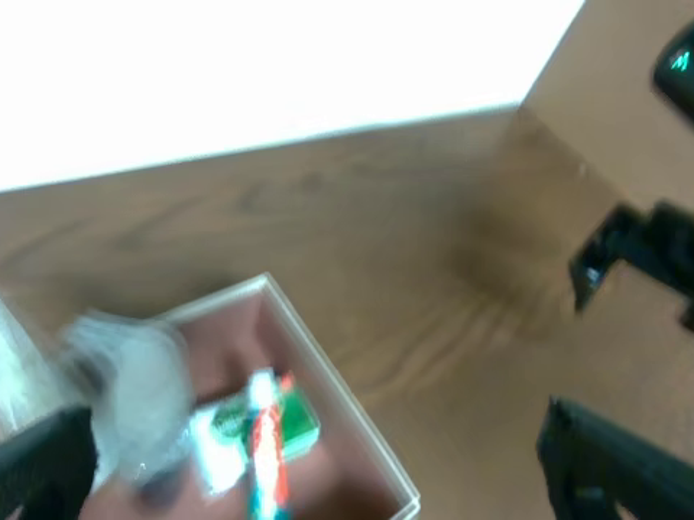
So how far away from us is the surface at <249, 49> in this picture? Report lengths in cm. Around 47.5 centimetres
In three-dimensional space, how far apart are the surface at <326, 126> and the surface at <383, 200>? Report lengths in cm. Around 13.1 centimetres
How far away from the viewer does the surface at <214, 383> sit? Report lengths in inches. Around 15.2 inches
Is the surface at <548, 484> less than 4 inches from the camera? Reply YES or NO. YES
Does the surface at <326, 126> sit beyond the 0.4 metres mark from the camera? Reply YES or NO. YES
